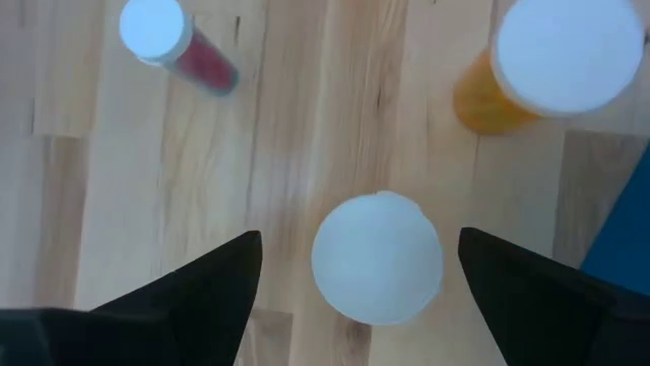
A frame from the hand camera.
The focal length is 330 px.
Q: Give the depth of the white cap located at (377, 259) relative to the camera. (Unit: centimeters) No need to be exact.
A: 11
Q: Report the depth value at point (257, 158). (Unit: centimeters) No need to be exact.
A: 19
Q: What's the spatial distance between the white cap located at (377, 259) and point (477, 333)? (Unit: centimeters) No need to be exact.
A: 11
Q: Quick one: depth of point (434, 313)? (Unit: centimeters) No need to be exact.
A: 18
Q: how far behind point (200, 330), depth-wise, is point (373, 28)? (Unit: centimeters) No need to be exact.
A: 11
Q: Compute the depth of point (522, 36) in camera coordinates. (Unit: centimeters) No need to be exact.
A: 11
